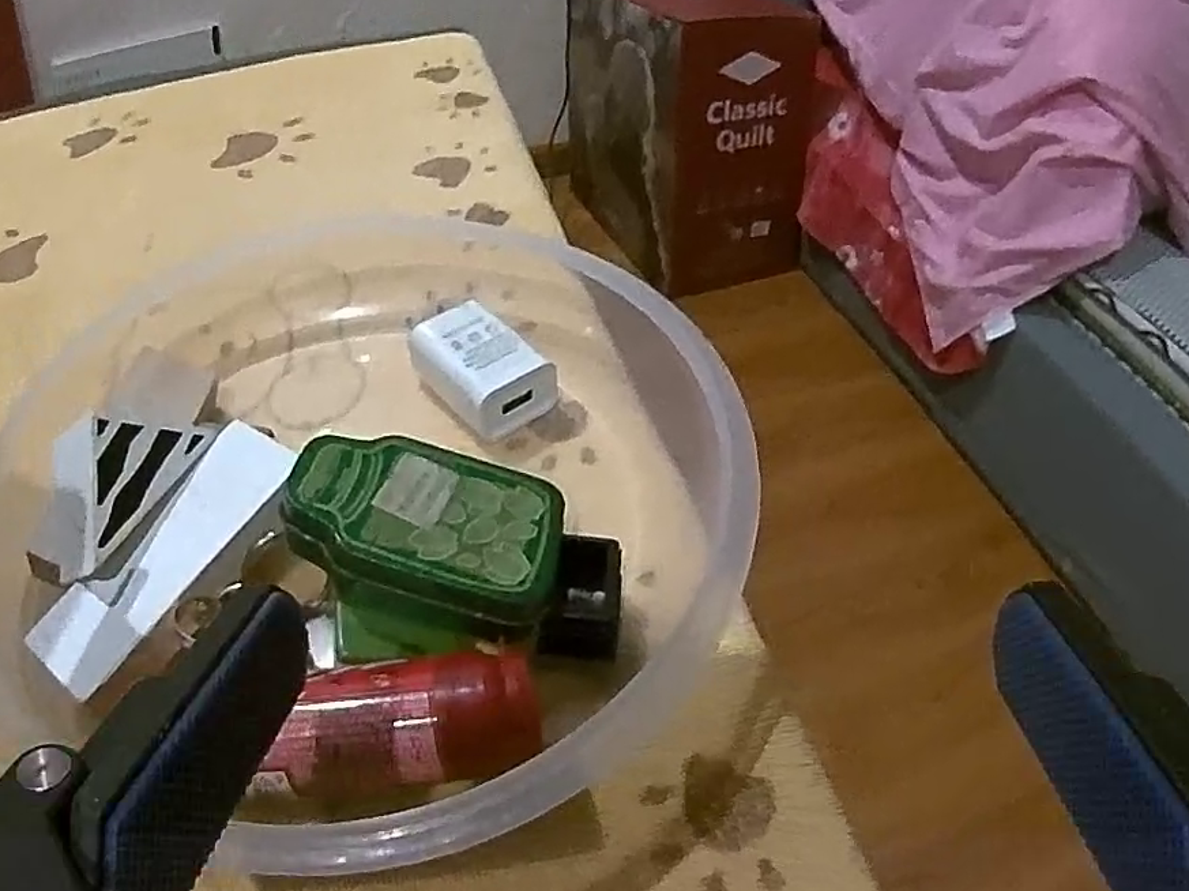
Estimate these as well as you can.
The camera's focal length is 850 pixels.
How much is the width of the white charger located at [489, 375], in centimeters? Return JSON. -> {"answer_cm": 3.2}
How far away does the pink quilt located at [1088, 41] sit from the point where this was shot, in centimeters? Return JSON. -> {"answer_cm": 91.8}
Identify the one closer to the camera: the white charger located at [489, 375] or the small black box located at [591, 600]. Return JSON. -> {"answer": "small black box"}
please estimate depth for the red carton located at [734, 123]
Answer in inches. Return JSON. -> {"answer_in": 55.5}
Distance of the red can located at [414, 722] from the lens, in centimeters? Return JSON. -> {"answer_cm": 15.2}
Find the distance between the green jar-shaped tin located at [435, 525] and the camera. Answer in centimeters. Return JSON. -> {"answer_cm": 18.5}
